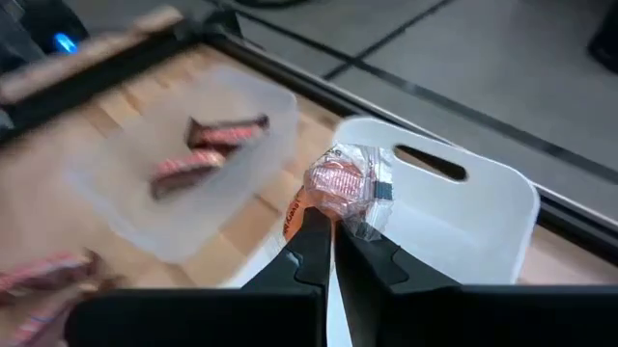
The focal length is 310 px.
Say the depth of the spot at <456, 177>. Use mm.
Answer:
244
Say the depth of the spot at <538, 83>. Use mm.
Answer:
1679
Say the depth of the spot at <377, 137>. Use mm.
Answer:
247
